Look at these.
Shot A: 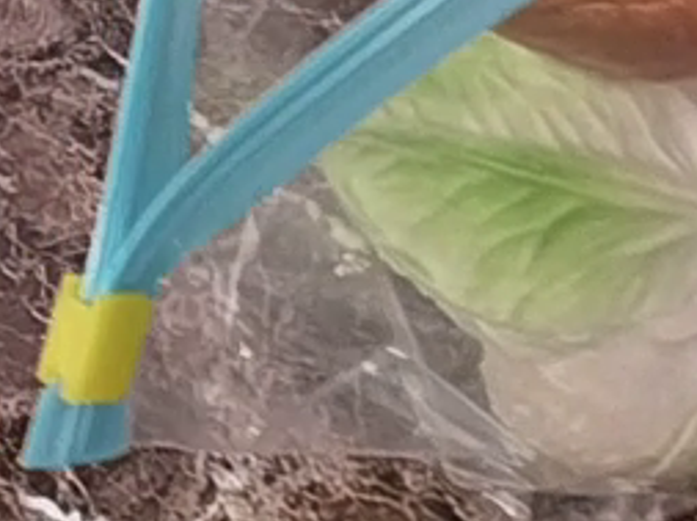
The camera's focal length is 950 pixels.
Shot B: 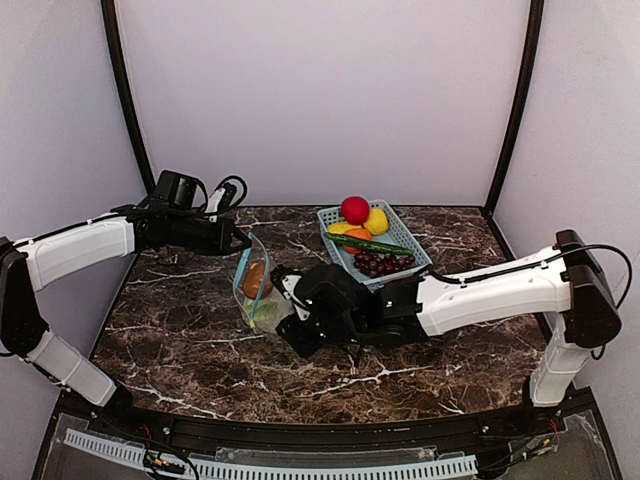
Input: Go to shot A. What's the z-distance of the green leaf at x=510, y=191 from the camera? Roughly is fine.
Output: Around 6 inches.
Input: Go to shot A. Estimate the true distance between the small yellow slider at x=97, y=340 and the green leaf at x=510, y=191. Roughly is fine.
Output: Around 3 inches.
